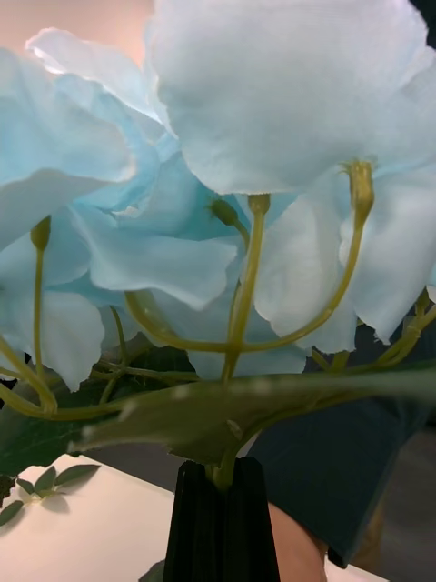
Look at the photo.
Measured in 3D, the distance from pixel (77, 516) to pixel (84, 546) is 5 cm.
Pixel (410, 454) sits 132 cm from the camera.
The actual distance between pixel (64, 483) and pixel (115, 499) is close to 11 cm.
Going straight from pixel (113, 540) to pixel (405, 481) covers 113 cm.
